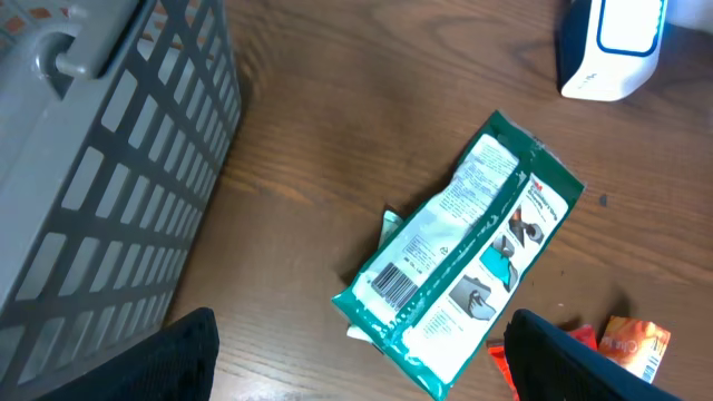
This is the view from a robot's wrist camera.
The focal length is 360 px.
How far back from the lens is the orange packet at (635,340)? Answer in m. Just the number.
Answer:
0.348
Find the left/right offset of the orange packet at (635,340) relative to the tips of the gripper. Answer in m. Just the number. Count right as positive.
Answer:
0.269
